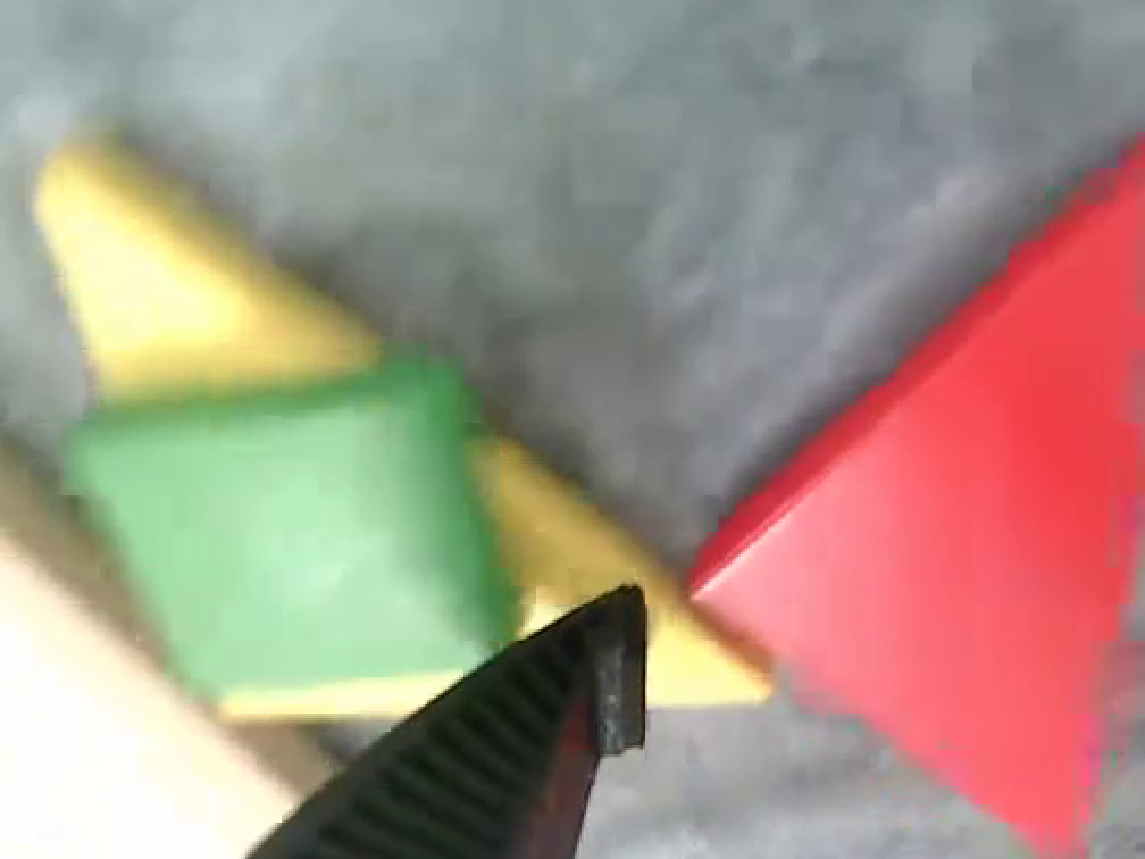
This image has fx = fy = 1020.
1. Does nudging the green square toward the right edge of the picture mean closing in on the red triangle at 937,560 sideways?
yes
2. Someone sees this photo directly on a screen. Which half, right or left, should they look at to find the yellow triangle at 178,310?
left
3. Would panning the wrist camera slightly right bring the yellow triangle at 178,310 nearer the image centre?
no
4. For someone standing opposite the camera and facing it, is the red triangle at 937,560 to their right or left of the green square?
left
